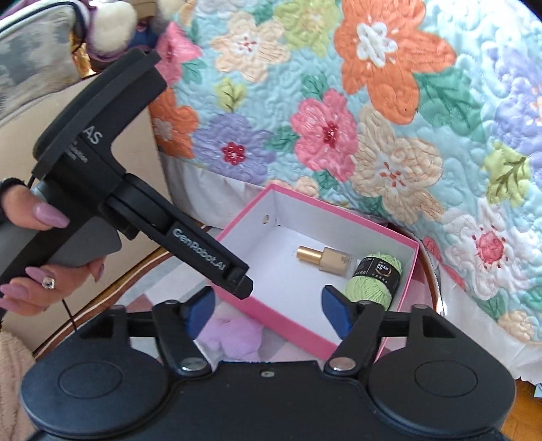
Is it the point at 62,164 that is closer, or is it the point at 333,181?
the point at 62,164

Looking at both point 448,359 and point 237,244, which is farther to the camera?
point 237,244

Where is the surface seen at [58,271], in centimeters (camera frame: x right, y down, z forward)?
(-12.6, 2.2, 11.1)

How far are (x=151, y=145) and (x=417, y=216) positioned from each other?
458mm

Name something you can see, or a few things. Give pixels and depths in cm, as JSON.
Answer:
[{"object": "bottle", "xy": [327, 260], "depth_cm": 44.1}, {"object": "box", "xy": [271, 315], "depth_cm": 32.8}, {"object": "purple plush", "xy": [234, 336], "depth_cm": 35.3}, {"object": "green yarn", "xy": [371, 283], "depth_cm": 35.3}]

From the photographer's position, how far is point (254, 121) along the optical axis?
1.369ft

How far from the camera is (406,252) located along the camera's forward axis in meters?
0.370

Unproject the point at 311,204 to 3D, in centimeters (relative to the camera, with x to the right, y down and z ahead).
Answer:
(7.5, -5.2, 44.1)

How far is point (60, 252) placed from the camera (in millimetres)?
110

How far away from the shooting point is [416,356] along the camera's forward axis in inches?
2.15

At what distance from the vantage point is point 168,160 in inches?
20.97

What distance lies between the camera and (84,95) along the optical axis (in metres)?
0.078

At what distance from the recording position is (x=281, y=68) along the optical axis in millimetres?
375

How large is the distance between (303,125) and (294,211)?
16.2cm

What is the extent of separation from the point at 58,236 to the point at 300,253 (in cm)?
40.2

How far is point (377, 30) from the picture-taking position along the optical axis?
0.632 feet

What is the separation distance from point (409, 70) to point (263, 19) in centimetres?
29.5

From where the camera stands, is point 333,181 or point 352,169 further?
point 333,181
